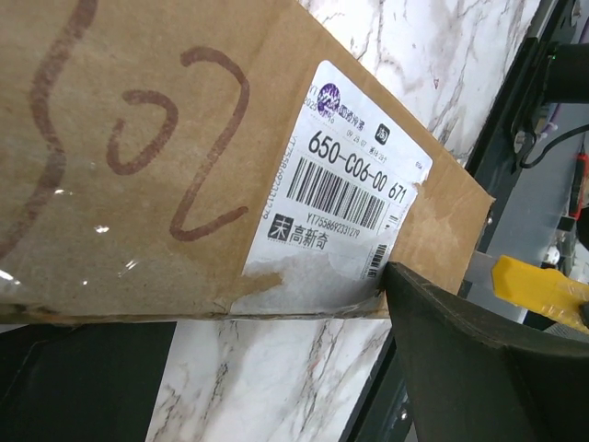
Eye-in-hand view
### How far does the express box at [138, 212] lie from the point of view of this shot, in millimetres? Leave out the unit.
68

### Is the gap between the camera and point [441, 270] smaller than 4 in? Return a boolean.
false

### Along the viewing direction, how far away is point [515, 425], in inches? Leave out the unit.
2.5

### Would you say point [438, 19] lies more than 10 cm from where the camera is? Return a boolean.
true

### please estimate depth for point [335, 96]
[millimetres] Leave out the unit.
92

